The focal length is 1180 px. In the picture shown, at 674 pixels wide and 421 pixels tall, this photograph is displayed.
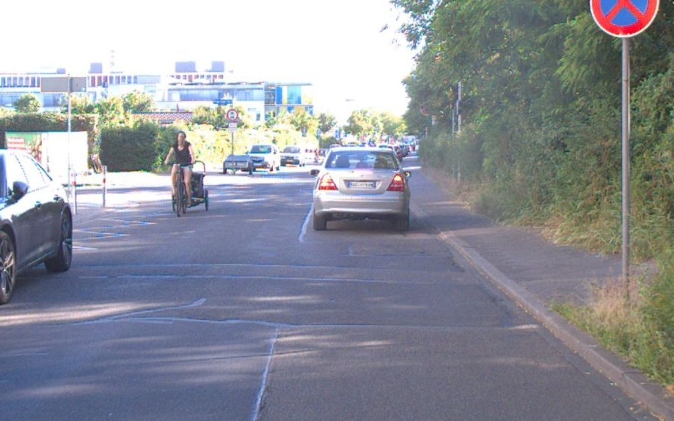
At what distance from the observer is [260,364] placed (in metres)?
8.31

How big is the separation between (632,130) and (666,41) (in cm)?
131

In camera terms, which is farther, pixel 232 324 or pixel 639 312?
pixel 232 324

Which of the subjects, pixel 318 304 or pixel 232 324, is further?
pixel 318 304

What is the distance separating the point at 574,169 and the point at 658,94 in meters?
2.60

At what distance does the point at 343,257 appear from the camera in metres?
16.0

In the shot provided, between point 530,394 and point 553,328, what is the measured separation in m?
2.84

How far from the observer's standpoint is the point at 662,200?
15024 millimetres

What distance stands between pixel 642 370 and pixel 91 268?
28.3 feet

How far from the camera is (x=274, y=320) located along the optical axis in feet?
34.3

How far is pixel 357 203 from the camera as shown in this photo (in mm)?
19726

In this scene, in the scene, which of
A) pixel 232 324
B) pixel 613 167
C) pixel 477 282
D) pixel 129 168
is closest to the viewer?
pixel 232 324

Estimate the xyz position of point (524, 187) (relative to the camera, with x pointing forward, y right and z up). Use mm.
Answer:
(23075, 3661, 426)

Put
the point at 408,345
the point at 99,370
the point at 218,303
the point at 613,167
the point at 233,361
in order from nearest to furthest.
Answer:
the point at 99,370 < the point at 233,361 < the point at 408,345 < the point at 218,303 < the point at 613,167

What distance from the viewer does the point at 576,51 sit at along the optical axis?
704 inches

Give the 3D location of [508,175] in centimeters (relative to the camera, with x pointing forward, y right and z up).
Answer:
(2318, 337, 66)

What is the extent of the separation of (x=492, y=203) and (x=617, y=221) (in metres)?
7.99

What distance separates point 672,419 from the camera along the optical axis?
6783 millimetres

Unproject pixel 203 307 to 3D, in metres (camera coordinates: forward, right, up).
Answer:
(10.96, -1.23, -0.85)

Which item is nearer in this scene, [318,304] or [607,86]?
[318,304]

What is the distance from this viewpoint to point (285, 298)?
38.5ft

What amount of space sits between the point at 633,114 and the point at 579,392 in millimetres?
10027

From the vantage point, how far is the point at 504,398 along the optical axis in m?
7.28
